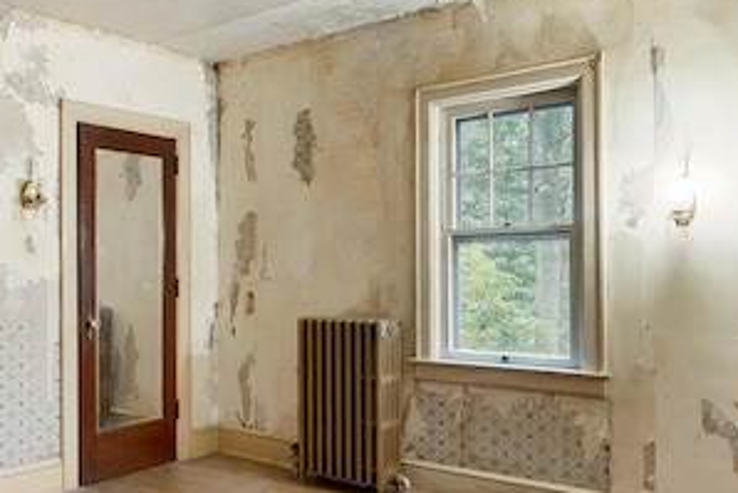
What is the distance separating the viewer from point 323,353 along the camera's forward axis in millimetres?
4659

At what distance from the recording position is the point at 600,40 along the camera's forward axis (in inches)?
161

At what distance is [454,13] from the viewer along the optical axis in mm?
4532

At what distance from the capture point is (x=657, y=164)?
394 centimetres

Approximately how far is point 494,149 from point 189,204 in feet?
7.01

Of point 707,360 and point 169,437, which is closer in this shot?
point 707,360

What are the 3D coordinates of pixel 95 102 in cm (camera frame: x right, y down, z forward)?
(-178, -94, 455)

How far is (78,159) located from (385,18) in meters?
2.11

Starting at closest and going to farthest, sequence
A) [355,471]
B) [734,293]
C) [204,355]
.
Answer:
[734,293], [355,471], [204,355]

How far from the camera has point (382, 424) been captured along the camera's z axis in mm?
4435

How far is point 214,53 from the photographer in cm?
526

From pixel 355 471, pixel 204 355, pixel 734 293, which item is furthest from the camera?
pixel 204 355

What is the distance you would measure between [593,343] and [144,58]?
3.34 meters

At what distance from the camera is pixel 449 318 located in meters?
4.55

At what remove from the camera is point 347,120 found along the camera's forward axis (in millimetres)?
4898

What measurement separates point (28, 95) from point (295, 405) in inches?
105

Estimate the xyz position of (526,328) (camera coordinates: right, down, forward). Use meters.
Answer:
(0.83, 0.46, 4.35)

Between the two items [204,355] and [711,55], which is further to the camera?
[204,355]

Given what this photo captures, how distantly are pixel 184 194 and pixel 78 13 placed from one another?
4.80 ft

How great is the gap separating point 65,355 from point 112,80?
6.05ft

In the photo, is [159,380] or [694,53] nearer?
[694,53]

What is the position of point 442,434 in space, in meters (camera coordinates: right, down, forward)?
(0.39, 1.12, 4.47)

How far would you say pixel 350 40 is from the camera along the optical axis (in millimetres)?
4905
